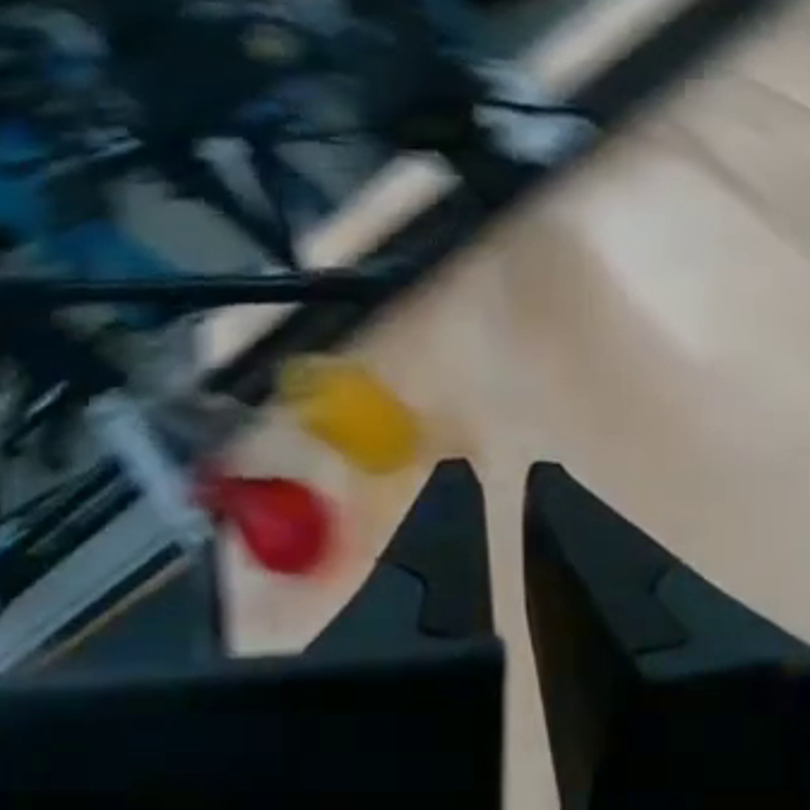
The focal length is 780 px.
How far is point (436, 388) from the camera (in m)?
0.603
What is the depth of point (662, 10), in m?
0.693
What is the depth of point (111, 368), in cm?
64.5
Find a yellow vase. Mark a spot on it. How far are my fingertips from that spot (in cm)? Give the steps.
Where the fingertips would meet: at (508, 505), depth ≈ 10.9 cm
Yellow vase: at (356, 417), depth ≈ 54.3 cm
Ahead = object depth - fingertip depth = 54.3 - 10.9 = 43.4 cm
Right of the fingertips ≈ -6.3 cm
Down from the fingertips ≈ 1.2 cm
Distance = √(ahead² + right² + down²) = √(43.4² + (-6.3)² + 1.2²) = 43.9 cm
